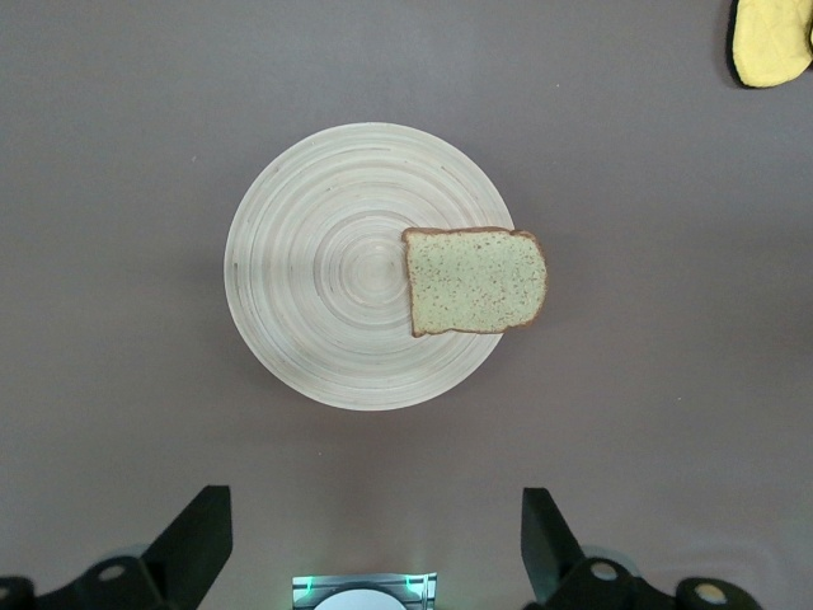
How big is the sideways gap from the hand to the bread at x=478, y=280, and which way, in cm?
Right: 7.8 cm
What left-right shift would put the TCP in line with the plate at x=314, y=270, in cm?
Left: 9.1 cm
How far is the bread at x=478, y=280 displaced vertically from the end effector's aim, in the end effector frame, in cm?
Up: 6.3 cm
